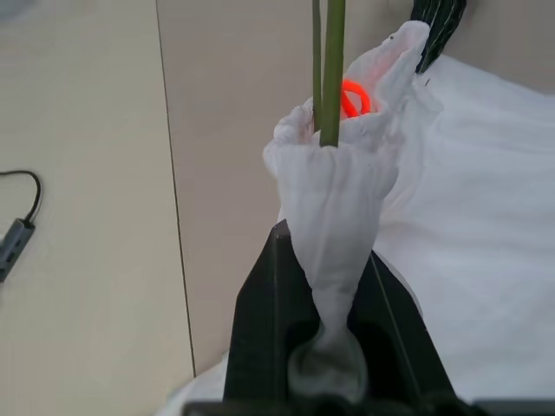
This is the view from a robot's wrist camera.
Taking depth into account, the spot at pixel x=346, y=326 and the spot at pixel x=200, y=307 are 25 cm apart.
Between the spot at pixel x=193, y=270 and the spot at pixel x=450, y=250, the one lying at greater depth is the spot at pixel x=193, y=270.
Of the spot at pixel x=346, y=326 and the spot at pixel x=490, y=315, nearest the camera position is the spot at pixel x=346, y=326.
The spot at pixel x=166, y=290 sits 31 cm from the camera.
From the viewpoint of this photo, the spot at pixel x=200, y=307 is 29 cm away.
